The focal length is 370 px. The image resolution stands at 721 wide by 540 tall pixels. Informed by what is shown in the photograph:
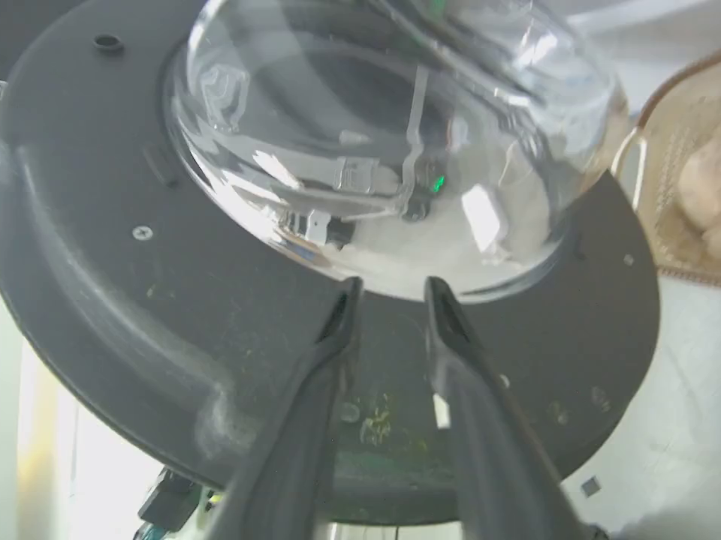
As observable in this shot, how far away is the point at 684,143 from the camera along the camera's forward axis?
1.410ft

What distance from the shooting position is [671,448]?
0.463 m

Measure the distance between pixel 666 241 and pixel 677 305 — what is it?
127mm

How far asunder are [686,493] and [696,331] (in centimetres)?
21.0

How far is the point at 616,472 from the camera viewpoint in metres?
0.529

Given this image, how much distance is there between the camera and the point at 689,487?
43.2cm

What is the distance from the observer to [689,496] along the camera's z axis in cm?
43.1

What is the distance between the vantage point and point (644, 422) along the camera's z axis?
50.2 cm

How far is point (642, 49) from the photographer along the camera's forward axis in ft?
1.172

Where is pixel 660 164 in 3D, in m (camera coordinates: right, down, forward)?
(0.375, -0.133, 0.431)

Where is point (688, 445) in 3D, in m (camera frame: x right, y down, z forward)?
(0.429, 0.232, 0.444)

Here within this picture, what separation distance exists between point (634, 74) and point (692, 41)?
0.074 meters

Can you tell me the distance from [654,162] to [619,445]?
0.418 metres

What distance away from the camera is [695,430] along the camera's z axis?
44.1 centimetres

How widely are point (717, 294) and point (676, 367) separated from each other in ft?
0.372

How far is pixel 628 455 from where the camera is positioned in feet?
1.699

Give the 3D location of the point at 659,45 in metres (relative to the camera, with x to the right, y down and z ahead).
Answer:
(0.305, -0.231, 0.345)
